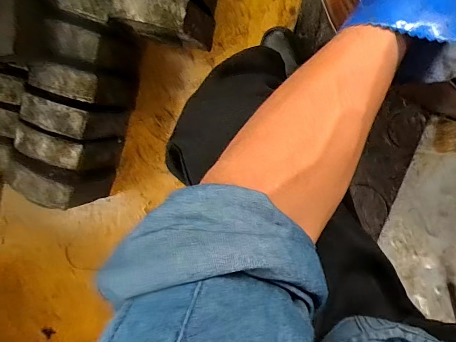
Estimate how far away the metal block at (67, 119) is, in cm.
81.0
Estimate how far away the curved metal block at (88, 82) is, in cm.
79.5
